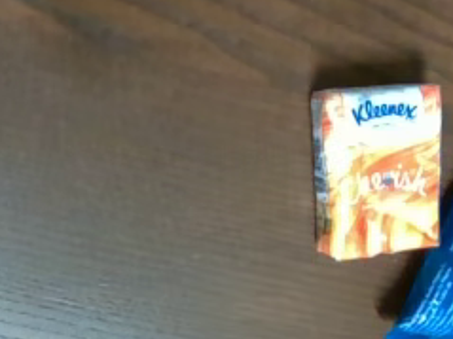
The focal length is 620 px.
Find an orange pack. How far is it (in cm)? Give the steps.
Position in the image: (376, 124)
Edge pixels: (375, 88), (382, 253)
Apparent size = sqrt((382 - 375)^2 + (253 - 88)^2) = 165 px
Actual size ≈ 7.2 cm
Depth = focal length * actual size / apparent size = 620 * 7.2 / 165 = 27.1 cm
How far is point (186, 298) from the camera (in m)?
0.294
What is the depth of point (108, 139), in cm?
27.1
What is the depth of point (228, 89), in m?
0.276
